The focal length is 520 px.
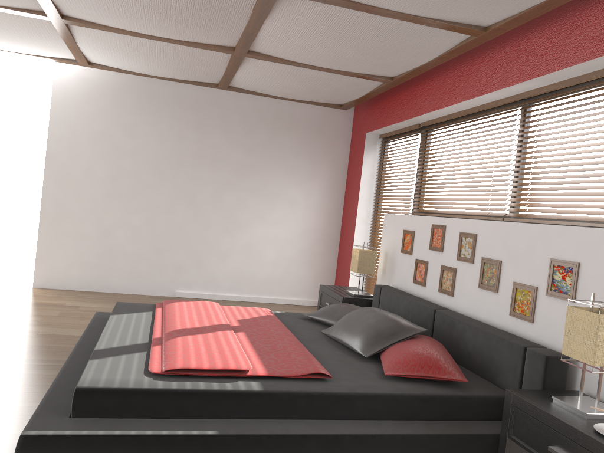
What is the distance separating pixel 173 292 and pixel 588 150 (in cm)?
449

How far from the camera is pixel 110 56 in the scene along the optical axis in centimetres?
474

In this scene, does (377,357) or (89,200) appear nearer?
(377,357)

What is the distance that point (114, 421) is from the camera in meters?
2.13

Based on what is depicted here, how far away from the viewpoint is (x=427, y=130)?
16.4 ft

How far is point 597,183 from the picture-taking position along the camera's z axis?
2981 millimetres

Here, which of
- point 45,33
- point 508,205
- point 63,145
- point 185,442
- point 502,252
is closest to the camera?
point 185,442

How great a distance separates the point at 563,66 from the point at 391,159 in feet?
9.28

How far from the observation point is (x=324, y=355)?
3032mm

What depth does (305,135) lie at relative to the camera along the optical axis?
6292 millimetres

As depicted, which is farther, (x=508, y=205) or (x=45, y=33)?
(x=45, y=33)

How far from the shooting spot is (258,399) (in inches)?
91.1

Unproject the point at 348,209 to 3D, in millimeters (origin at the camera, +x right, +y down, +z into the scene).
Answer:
(556, -202, 6277)

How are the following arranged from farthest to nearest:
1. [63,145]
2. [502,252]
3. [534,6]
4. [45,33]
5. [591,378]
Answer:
[63,145]
[45,33]
[502,252]
[534,6]
[591,378]

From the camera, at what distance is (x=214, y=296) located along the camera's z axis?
20.0 feet

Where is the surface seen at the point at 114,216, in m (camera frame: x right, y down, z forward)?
(-2.08, -0.11, 5.79)

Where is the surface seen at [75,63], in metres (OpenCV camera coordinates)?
(-2.28, -1.64, 5.27)

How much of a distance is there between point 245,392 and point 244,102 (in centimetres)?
438

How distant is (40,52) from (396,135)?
143 inches

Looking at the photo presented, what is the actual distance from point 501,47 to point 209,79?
291 centimetres

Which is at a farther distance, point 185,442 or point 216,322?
point 216,322

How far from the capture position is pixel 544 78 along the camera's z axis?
10.5 ft

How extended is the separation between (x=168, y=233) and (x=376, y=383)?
153 inches
